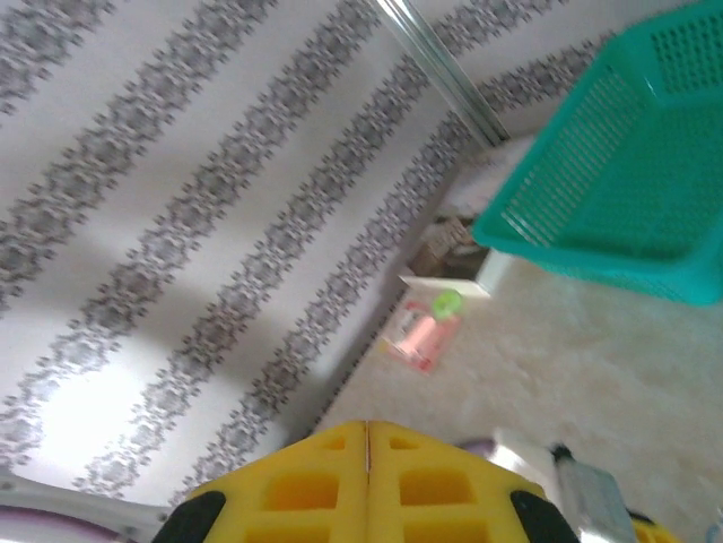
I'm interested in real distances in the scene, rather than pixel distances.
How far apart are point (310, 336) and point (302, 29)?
1.603 ft

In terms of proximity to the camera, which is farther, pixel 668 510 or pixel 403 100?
pixel 403 100

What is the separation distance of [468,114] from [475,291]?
404 millimetres

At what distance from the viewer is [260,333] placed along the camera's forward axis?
71.3 cm

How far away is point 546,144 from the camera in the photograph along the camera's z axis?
0.543 metres

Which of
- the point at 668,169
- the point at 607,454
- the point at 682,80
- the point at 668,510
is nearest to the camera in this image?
the point at 668,510

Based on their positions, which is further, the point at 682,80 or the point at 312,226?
the point at 312,226

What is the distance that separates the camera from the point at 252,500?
6.2 cm

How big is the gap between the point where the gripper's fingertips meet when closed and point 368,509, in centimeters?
3.4

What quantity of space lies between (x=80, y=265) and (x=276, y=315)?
0.282 meters

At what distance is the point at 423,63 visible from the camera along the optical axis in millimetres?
785

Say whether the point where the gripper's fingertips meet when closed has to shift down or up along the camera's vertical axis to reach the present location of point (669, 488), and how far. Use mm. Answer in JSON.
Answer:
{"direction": "down", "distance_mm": 125}

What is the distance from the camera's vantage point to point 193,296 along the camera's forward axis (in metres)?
0.657

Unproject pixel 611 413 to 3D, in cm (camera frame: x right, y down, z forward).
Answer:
(22.4, 12.3, 39.5)

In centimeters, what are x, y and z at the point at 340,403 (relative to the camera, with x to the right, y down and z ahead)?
(-3.3, 19.8, 69.6)

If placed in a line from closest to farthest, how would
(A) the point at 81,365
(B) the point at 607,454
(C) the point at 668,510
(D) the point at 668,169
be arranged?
1. (C) the point at 668,510
2. (B) the point at 607,454
3. (D) the point at 668,169
4. (A) the point at 81,365

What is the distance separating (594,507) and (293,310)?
0.586m

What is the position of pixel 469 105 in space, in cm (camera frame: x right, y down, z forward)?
(20.1, -31.8, 82.8)

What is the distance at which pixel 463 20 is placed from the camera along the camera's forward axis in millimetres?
703

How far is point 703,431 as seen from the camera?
0.338 meters

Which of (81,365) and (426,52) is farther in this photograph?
(426,52)

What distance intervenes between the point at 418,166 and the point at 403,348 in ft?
1.177

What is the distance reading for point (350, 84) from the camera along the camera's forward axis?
735 mm

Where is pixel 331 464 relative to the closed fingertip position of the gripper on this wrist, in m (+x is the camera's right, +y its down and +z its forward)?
(-0.006, -0.005, -0.022)

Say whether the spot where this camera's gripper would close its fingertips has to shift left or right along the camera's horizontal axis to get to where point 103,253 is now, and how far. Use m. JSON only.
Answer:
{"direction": "left", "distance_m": 0.350}

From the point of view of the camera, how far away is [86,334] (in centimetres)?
59.6

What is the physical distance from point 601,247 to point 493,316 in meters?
0.151
